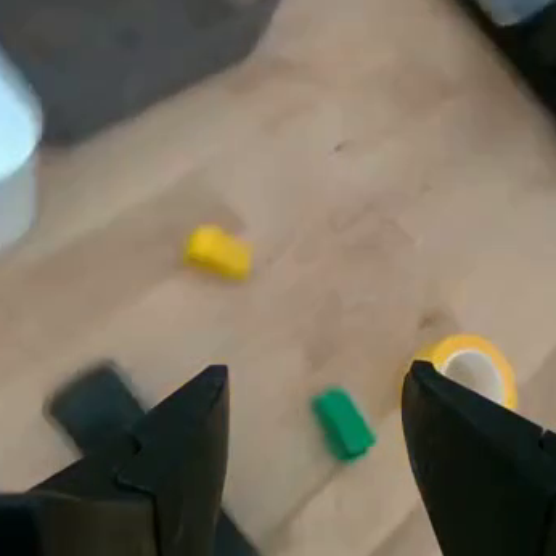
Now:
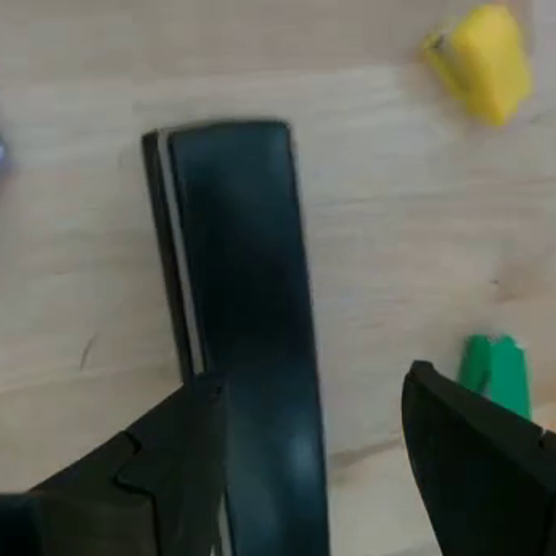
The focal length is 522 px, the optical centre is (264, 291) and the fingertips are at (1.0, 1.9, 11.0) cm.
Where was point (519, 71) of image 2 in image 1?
[235, 247]
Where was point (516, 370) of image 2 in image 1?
[348, 408]
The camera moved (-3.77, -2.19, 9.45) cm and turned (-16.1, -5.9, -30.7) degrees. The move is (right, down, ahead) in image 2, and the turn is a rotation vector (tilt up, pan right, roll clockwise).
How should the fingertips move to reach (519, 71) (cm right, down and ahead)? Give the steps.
Match in image 1: (235, 247)
Lens distortion: small
With the camera's turn undone = (235, 247) rotated by (16.1, 5.9, 30.7) degrees = (355, 104)
Shift in x = 355 - 519 = -164 px
Pixels from centre = 355 - 264 = 91 px
Depth = (focal length * move right - pixels from centre * move ahead) / shift = (522 * (-3.77) - 91 * 9.45) / (-164) = (-1967.94 - 859.95) / (-164) = -2827.89 / (-164) = 17.2 cm
Right of the camera: about 8.6 cm
Down from the camera: about -7.4 cm
Offset = (right, down, depth) - fingertips = (8.6, -7.4, 17.2) - (1.0, 1.9, 11.0) = (7.6, -9.3, 6.2) cm
Between the fingers? no
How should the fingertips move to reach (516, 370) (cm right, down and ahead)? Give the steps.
Match in image 1: (348, 408)
Lens distortion: small
With the camera's turn undone = (348, 408) rotated by (16.1, 5.9, 30.7) degrees = (365, 307)
Shift in x = 365 - 516 = -151 px
Pixels from centre = 365 - 264 = 101 px
Depth = (focal length * move right - pixels from centre * move ahead) / shift = (522 * (-3.77) - 101 * 9.45) / (-151) = (-1967.94 - 954.45) / (-151) = -2922.39 / (-151) = 19.4 cm
Right of the camera = (x - centre x) * depth / focal length = (516 - 264) * 19.4 / 522 = 9.4 cm
Down from the camera = (y - centre y) * depth / focal length = (370 - 291) * 19.4 / 522 = 2.9 cm
Offset = (right, down, depth) - fingertips = (9.4, 2.9, 19.4) - (1.0, 1.9, 11.0) = (8.4, 1.0, 8.4) cm
Between the fingers? no
